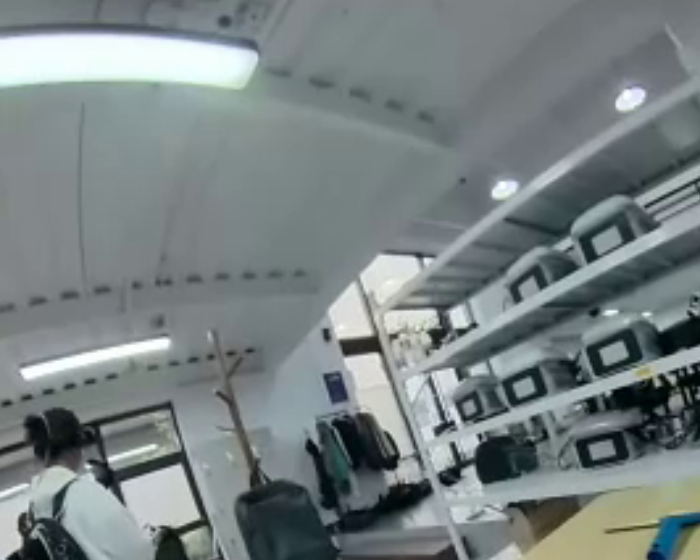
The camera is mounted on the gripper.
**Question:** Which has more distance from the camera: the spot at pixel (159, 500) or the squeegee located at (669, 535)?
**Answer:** the spot at pixel (159, 500)

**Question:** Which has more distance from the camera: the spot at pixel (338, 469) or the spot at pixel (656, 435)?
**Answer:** the spot at pixel (338, 469)

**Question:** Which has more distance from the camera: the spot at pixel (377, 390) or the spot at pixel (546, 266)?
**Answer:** the spot at pixel (377, 390)

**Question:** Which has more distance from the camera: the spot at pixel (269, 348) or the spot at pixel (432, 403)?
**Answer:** the spot at pixel (432, 403)

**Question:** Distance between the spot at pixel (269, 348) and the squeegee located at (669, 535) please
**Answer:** 5.10 meters

